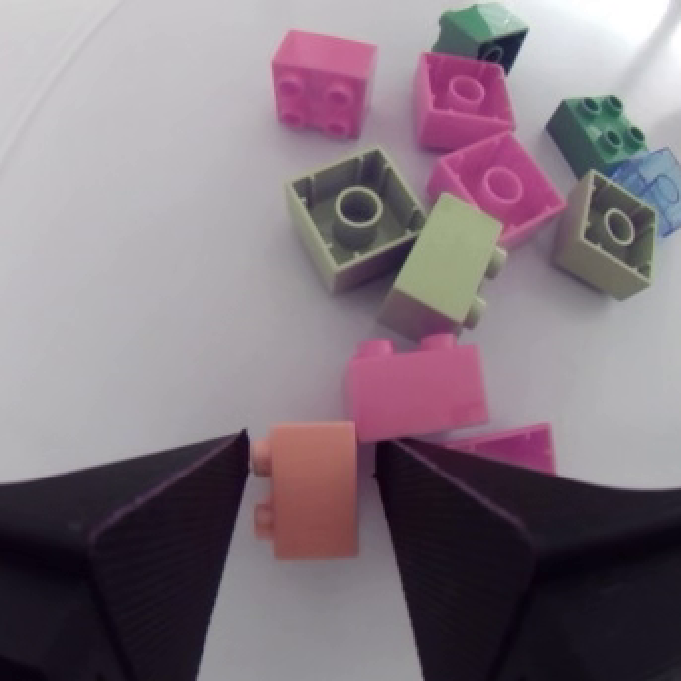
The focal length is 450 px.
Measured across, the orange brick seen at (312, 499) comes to 1.9 cm.
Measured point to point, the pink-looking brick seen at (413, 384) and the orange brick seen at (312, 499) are 3.5 cm apart.
